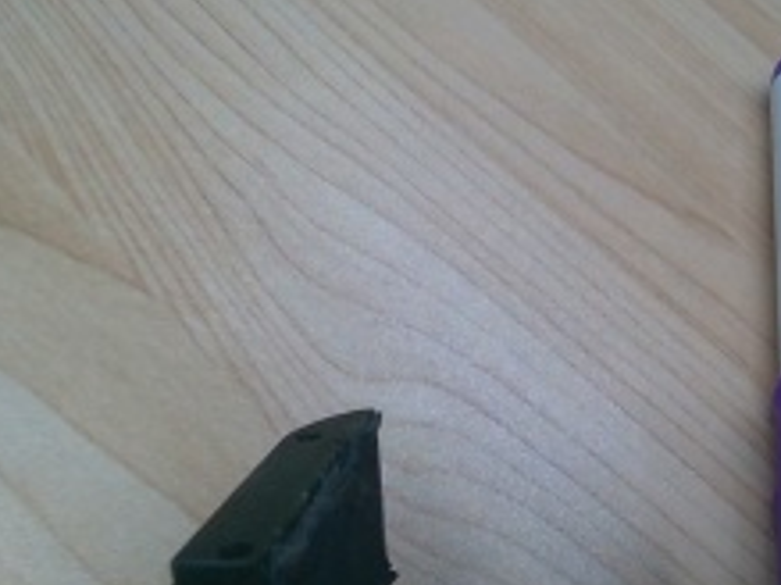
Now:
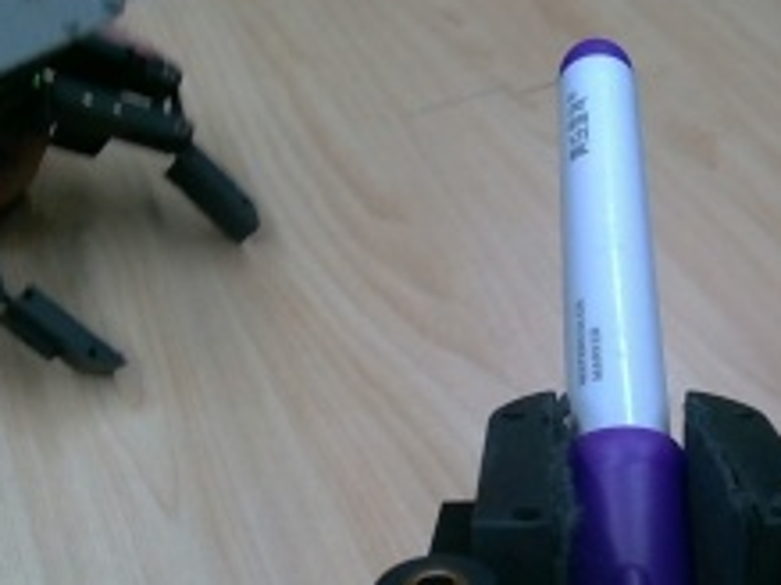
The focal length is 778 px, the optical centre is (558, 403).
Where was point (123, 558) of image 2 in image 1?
out of view
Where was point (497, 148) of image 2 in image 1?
out of view
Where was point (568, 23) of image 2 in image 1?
out of view
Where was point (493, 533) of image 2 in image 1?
on the gripper
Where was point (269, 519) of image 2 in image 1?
out of view
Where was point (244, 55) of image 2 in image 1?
out of view
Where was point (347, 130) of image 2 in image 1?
out of view
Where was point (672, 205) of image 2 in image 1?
out of view
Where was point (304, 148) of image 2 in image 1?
out of view
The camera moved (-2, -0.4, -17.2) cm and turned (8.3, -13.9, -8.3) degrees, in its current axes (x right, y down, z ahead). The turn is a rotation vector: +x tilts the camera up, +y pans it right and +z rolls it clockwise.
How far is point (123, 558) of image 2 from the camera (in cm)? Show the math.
Match in image 1: out of view, so can't triangulate
Depth ≈ 25.8 cm
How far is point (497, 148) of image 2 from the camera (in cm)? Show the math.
Match in image 1: out of view, so can't triangulate
Depth ≈ 39.1 cm
